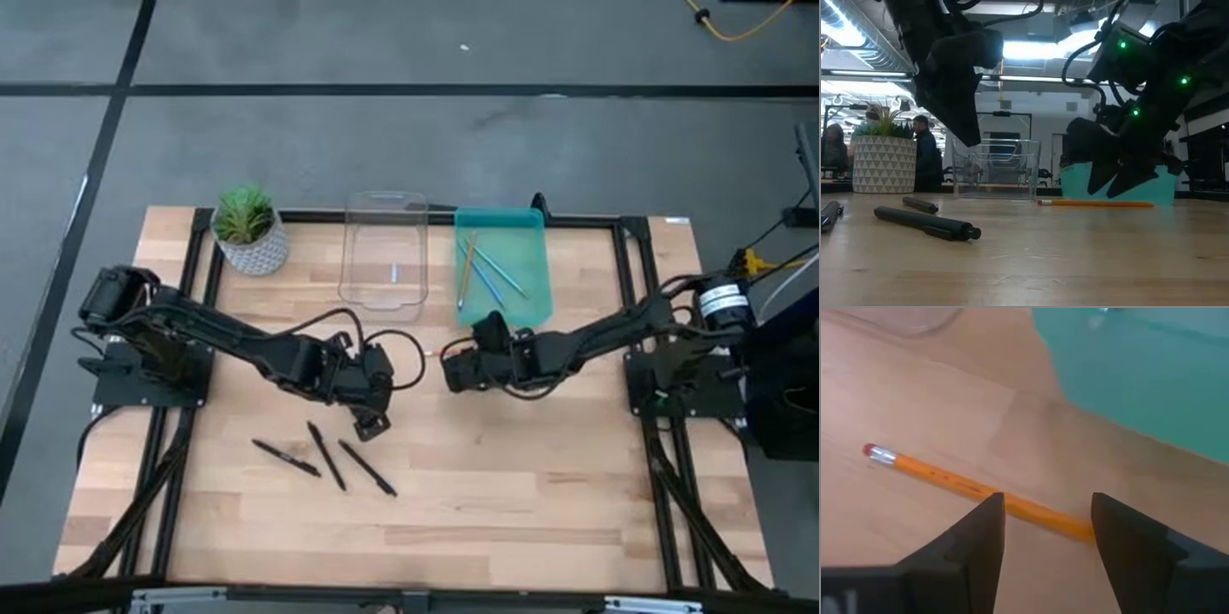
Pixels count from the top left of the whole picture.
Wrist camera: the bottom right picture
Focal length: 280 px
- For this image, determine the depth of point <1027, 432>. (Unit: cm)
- about 14.1 cm
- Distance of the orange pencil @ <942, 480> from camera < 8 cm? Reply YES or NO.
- NO
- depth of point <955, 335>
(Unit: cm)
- about 16.8 cm
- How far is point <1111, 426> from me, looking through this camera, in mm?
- about 135 mm
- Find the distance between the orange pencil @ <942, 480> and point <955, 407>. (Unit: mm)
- about 42 mm
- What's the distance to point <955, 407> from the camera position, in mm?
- about 152 mm
